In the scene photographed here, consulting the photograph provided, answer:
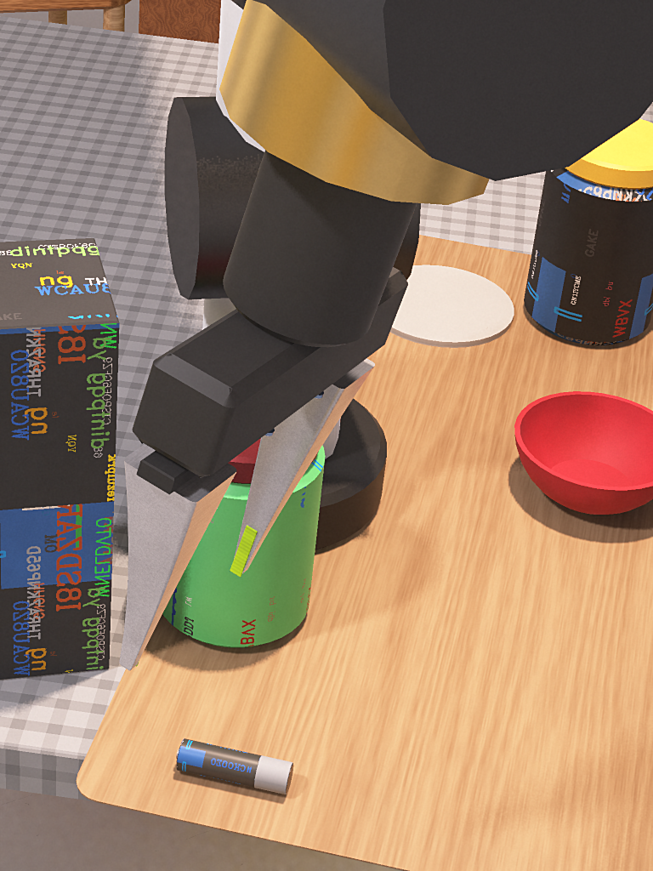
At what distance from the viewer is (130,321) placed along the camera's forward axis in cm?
114.0

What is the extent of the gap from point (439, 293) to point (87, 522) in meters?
0.419

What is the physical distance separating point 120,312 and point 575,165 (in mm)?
287

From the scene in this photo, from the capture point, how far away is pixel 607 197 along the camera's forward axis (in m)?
1.101

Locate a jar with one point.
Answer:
(596, 243)

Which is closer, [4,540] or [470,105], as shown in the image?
[470,105]

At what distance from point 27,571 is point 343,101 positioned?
0.392m

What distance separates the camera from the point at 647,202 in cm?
110.4

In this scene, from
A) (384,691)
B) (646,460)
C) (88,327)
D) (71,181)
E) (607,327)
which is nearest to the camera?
(88,327)

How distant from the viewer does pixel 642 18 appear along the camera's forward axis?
1.630 feet

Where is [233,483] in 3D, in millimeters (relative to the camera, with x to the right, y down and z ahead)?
(-42, 22, 849)

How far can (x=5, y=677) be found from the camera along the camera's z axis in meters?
0.874

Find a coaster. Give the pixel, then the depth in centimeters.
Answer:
(451, 309), 117.7 centimeters

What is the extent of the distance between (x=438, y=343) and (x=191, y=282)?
289mm

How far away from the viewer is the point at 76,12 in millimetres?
3501

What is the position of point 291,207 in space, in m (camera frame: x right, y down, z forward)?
(-0.010, -0.066, 0.545)

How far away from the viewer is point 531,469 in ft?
3.281

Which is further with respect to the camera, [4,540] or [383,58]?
[4,540]

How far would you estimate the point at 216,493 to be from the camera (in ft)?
1.860
